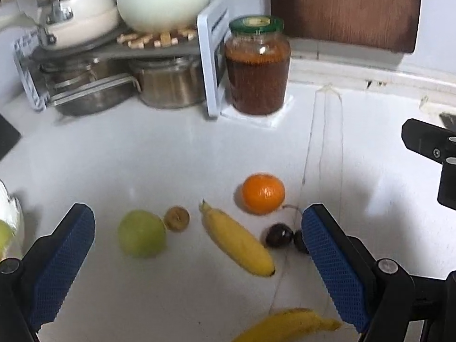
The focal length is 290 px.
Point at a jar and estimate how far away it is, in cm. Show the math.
Position in the image: (257, 65)
Opposite edges: (226, 65), (289, 65)
Apparent size = 289 - 226 = 63 px
Real size: about 9.4 cm
Depth = focal length * real size / apparent size = 290 * 9.4 / 63 = 43.3 cm
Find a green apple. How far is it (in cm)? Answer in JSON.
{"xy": [141, 232], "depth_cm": 25.6}
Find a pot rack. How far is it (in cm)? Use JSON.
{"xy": [163, 48], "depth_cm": 40.3}
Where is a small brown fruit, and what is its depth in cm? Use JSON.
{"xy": [177, 217], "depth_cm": 28.8}
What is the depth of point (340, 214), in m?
0.283
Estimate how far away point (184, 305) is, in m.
0.225
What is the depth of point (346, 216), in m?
0.279
